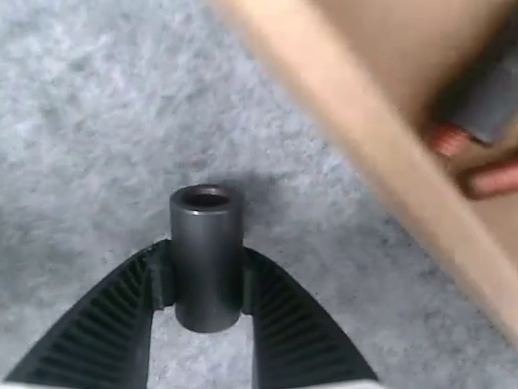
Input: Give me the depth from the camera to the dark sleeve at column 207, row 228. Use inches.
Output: 4.1 inches
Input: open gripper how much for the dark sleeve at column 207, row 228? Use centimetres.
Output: 1.8 centimetres
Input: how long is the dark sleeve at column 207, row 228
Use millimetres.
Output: 40 millimetres
